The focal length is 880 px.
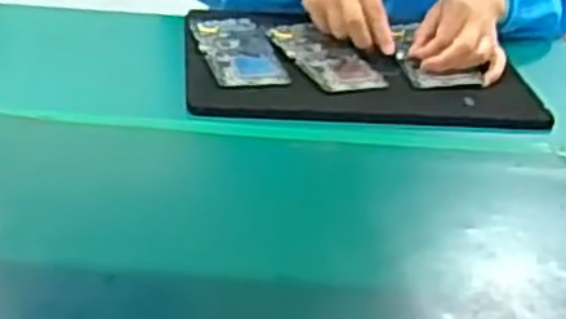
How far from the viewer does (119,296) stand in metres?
0.567

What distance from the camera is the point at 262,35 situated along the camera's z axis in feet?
3.063

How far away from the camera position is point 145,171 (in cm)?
73.3

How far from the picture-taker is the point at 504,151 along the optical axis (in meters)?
0.764

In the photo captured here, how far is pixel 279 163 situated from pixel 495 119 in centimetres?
22.2

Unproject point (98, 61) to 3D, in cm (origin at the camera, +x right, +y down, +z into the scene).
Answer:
(-25.7, -13.6, 120.0)

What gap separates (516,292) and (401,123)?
8.91 inches

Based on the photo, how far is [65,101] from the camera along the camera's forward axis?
3.948 feet

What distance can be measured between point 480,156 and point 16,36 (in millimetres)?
739

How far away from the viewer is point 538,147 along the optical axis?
781 millimetres

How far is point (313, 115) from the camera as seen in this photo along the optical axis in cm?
80.4

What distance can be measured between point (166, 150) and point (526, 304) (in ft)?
1.012

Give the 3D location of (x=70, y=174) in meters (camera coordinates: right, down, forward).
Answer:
(-0.176, 0.013, 0.714)

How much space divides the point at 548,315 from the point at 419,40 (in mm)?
392

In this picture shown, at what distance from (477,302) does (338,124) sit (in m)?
0.226

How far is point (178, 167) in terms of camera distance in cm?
73.9

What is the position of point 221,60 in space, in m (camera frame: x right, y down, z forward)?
(-0.063, -0.100, 0.878)

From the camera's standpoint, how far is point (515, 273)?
63.4cm
